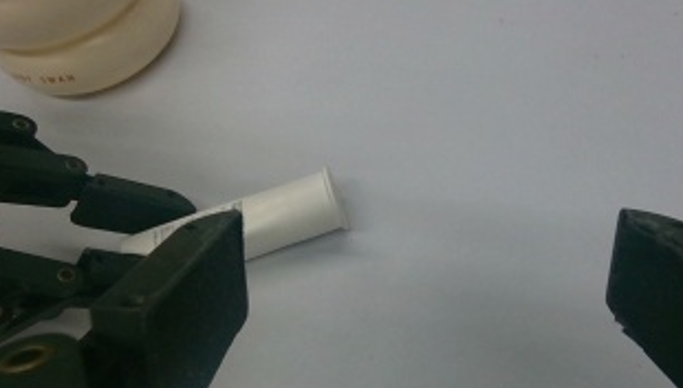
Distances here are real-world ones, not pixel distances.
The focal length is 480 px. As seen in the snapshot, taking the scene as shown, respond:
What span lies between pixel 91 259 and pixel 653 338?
6.50 inches

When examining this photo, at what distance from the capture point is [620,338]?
0.510 feet

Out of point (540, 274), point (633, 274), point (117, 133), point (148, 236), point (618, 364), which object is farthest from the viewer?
point (117, 133)

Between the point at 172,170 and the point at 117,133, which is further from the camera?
the point at 117,133

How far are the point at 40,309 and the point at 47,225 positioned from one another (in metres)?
0.092

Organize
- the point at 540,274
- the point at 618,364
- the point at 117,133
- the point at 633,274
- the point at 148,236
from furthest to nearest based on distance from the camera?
the point at 117,133 > the point at 148,236 > the point at 540,274 > the point at 618,364 > the point at 633,274

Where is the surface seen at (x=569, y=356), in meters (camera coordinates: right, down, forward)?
(0.078, 0.056, 0.156)

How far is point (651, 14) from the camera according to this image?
0.227 metres

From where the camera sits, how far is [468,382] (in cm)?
15.9

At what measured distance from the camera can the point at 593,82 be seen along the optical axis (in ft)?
0.698

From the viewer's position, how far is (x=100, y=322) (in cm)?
6.6

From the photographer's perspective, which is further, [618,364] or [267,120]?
[267,120]

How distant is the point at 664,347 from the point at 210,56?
0.257 meters

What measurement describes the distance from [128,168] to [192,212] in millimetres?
57

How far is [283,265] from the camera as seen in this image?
0.198 meters

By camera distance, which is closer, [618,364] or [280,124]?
[618,364]

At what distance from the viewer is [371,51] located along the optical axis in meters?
0.252

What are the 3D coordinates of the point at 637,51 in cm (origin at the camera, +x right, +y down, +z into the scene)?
(14.1, -6.8, 21.7)

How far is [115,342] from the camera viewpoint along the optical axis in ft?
0.216

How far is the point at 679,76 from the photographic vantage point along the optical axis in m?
0.205

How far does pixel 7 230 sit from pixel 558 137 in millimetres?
258

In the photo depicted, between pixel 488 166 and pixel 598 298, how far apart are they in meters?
0.069

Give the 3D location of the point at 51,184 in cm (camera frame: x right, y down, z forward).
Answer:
(-10.6, -0.4, 18.6)
